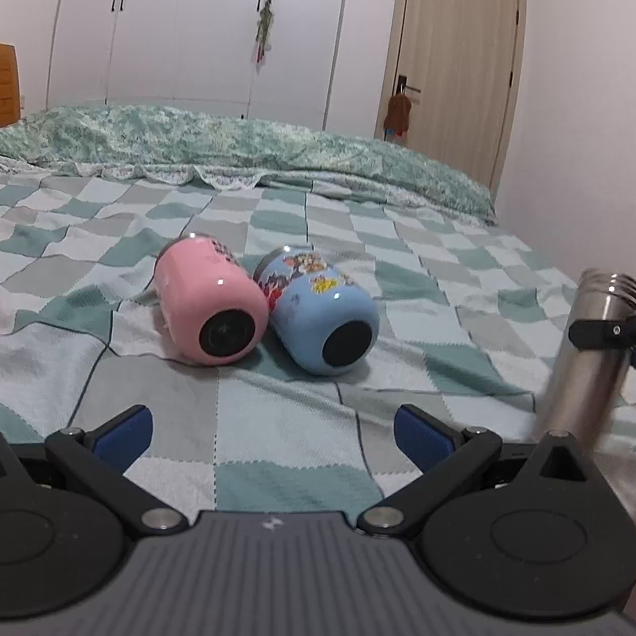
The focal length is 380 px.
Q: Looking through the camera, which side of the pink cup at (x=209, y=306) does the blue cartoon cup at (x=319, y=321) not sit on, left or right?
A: left
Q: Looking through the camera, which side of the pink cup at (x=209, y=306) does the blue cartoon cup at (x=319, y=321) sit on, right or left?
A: right
